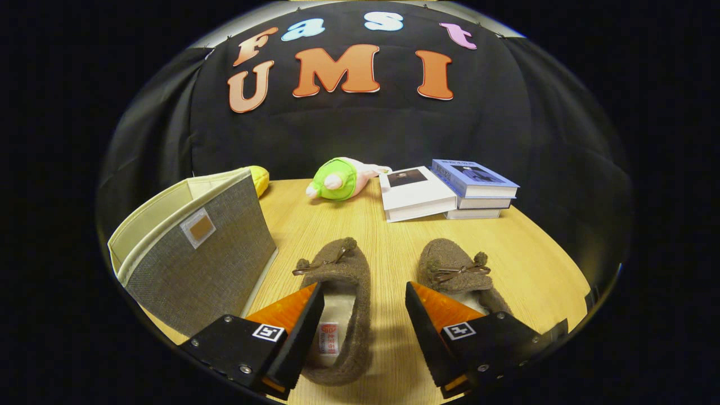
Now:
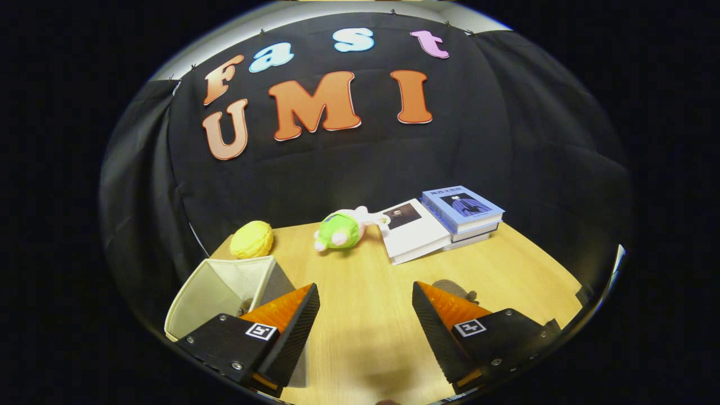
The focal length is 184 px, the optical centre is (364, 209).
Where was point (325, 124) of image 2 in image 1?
[344, 86]
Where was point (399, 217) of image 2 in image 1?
[403, 178]
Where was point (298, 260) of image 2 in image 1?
[286, 206]
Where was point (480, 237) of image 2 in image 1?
[489, 212]
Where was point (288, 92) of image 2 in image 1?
[314, 57]
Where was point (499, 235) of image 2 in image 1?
[509, 217]
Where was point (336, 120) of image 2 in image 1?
[355, 83]
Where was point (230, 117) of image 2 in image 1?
[254, 75]
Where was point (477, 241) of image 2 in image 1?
[486, 217]
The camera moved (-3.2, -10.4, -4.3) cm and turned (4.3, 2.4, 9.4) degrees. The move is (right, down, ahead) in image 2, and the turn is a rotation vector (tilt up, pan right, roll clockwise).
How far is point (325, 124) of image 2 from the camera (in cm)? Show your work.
Same point in image 1: (344, 86)
Lens distortion: too large to triangulate
Estimated depth ≈ 63.7 cm
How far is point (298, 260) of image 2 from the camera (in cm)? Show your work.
Same point in image 1: (286, 206)
Lens distortion: too large to triangulate
Estimated depth ≈ 49.0 cm
